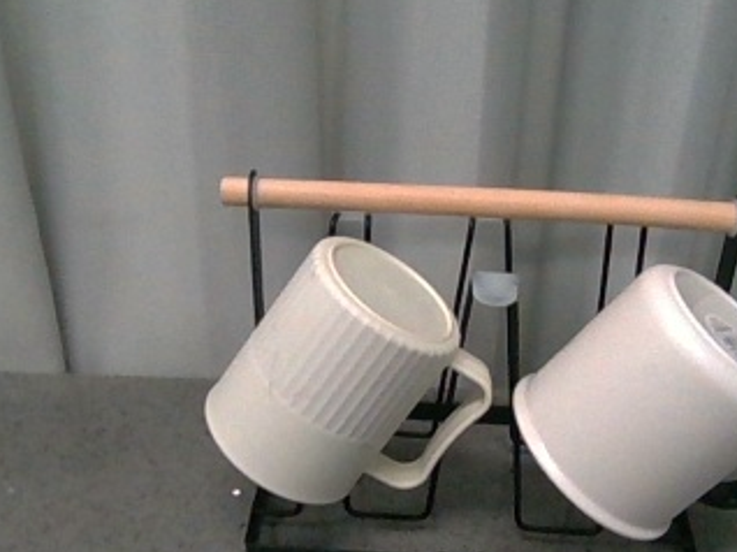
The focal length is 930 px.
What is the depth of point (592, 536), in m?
0.481
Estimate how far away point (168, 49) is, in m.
0.486
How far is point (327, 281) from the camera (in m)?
0.375
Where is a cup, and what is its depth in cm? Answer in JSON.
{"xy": [358, 335], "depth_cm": 36.9}
